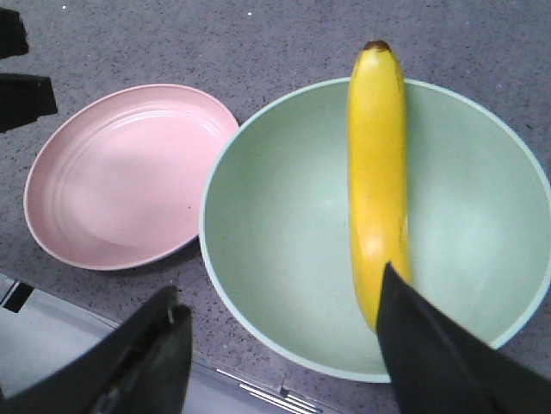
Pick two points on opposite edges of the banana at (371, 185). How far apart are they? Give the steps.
Actual span ≈ 3.7 cm
Edges: (348, 186), (405, 184)
Span in the image = √((405 - 348)² + (186 - 184)²) = 57 px
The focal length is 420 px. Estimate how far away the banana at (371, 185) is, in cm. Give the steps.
Distance = focal length · actual span / span in the image = 420 · 3.7 / 57 = 27.3 cm
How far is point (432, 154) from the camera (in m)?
0.308
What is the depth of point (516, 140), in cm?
25.3
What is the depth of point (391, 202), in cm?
27.9
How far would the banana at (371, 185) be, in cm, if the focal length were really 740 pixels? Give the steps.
Distance = focal length · actual span / span in the image = 740 · 3.7 / 57 = 48.0 cm
